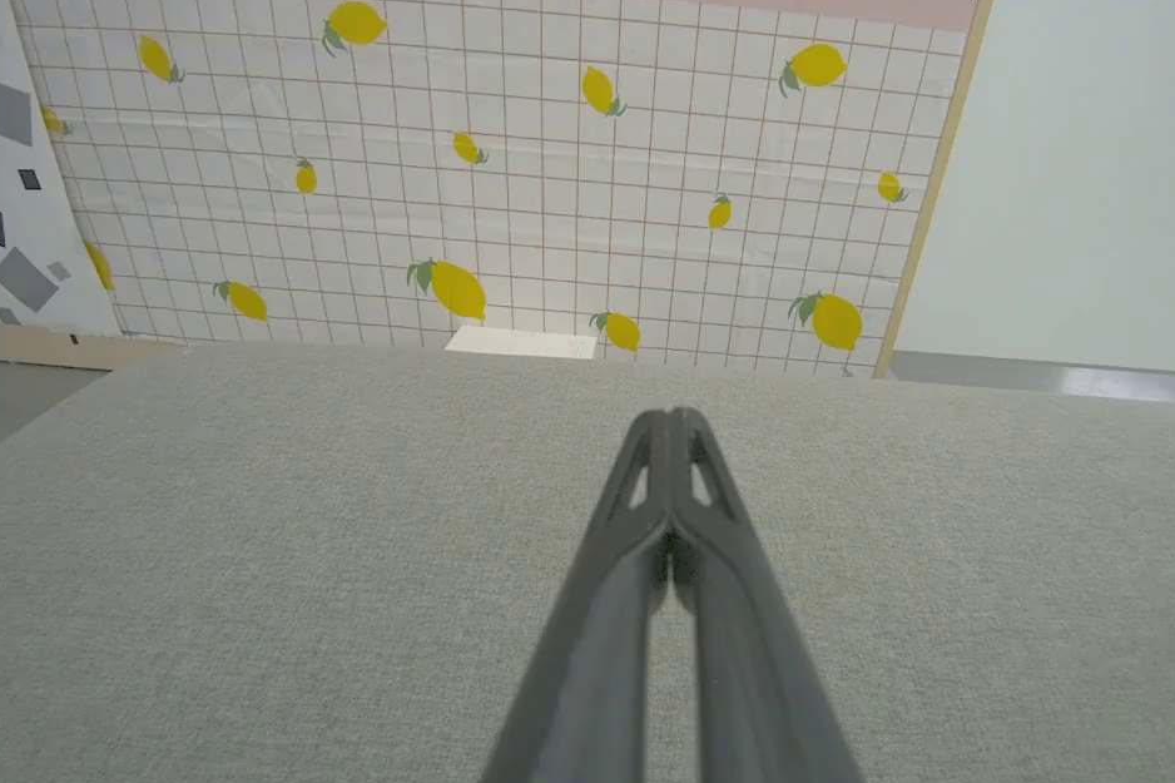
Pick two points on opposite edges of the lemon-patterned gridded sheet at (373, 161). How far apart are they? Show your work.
Real span ≈ 125.7 cm
Opposite edges: (56, 145), (924, 191)
Span in pixels = √((924 − 56)² + (191 − 145)²) = 869 px
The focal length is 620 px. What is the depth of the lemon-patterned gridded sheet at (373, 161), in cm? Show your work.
Depth = focal length × real span ÷ span in pixels = 620 × 125.7 ÷ 869 = 89.7 cm
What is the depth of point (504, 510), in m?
0.308
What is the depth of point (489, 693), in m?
0.224
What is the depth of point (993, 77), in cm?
91.8
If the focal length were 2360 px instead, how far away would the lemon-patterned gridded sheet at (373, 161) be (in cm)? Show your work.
Depth = focal length × real span ÷ span in pixels = 2360 × 125.7 ÷ 869 = 341.4 cm
